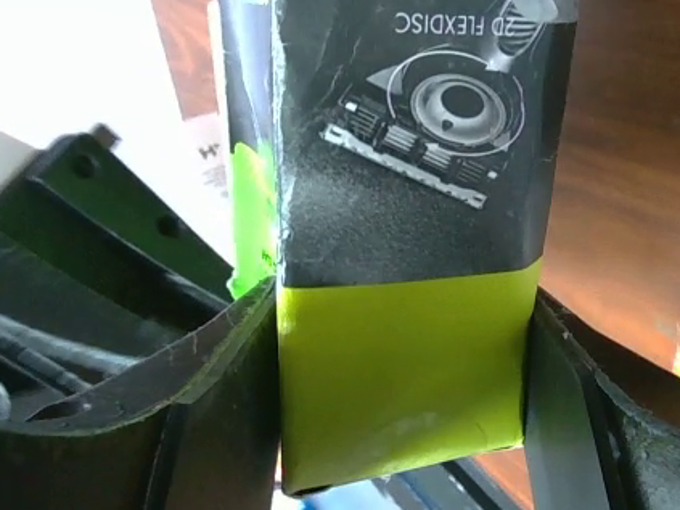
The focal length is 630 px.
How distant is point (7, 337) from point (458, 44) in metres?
0.163

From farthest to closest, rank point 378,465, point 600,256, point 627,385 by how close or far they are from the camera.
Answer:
point 600,256
point 378,465
point 627,385

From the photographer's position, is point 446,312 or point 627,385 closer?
point 627,385

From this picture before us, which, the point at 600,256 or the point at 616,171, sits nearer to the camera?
the point at 616,171

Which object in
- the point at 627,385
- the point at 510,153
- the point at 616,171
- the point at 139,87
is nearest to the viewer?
the point at 627,385

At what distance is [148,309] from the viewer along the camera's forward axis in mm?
201

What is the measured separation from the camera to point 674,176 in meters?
0.169

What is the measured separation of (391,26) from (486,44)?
1.6 centimetres

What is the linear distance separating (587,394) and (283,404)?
5.5 cm

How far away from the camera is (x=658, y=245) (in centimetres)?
18.5

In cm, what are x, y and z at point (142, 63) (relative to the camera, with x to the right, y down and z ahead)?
(-20.4, -19.9, 67.0)

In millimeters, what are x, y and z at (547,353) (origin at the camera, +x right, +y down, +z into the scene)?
(36, 17, 109)

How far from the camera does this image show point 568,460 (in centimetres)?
9.8

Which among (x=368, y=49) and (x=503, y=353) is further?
(x=503, y=353)

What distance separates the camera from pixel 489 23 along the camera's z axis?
94mm

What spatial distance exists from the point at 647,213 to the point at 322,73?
0.434 ft

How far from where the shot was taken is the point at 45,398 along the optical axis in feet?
0.704

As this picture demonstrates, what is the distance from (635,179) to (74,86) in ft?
1.994

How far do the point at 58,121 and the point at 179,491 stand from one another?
0.662 meters

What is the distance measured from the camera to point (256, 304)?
125mm

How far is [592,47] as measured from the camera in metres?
0.176

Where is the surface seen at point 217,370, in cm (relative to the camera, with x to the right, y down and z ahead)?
(-1.7, 1.6, 9.4)

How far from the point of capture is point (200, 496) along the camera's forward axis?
0.085 metres
